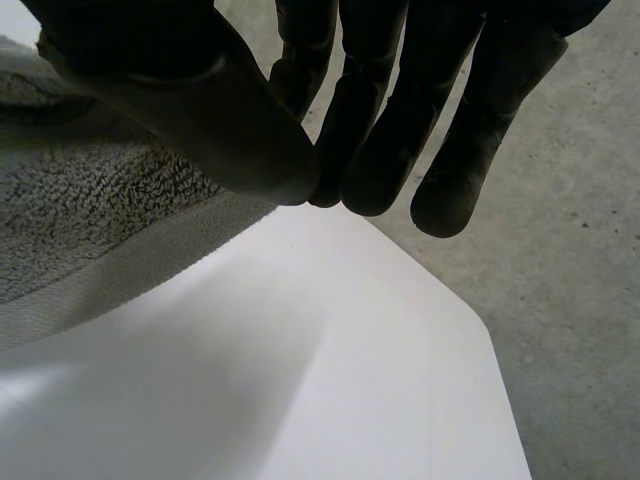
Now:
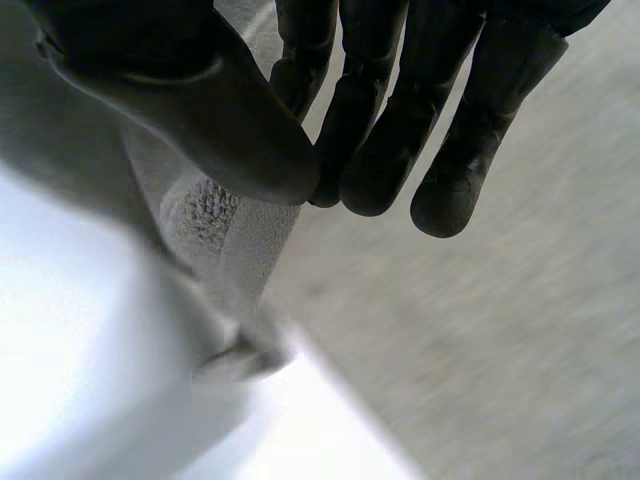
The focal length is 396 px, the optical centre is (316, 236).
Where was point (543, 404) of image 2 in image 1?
[529, 178]
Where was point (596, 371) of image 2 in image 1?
[575, 138]
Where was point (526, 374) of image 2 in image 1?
[513, 154]
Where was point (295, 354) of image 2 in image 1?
hidden
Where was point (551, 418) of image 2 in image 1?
[536, 189]
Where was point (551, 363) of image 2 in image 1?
[535, 139]
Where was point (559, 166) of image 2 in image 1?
out of view
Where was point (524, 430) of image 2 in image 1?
[513, 205]
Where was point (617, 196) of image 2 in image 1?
out of view
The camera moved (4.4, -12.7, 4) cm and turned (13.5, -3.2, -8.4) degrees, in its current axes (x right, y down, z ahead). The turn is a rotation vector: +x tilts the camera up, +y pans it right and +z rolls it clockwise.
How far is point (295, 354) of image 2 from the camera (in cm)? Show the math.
In image 1: hidden, so can't triangulate
Depth ≈ 59.3 cm
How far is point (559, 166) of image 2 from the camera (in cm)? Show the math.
In image 1: out of view, so can't triangulate
Depth ≈ 50.9 cm
